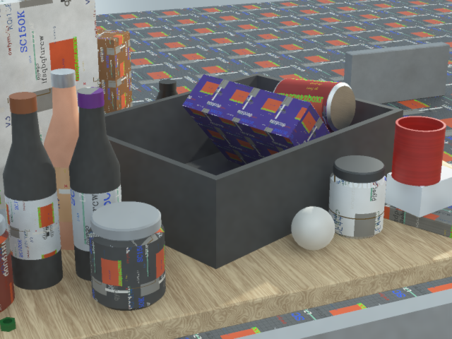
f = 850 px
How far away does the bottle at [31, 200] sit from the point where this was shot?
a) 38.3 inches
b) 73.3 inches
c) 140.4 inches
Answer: a
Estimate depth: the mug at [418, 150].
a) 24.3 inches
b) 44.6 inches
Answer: b
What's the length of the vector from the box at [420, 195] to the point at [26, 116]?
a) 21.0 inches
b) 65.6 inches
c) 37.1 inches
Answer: a
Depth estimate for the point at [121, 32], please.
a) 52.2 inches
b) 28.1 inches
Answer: a
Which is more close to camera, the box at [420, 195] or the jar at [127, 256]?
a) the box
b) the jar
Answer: b
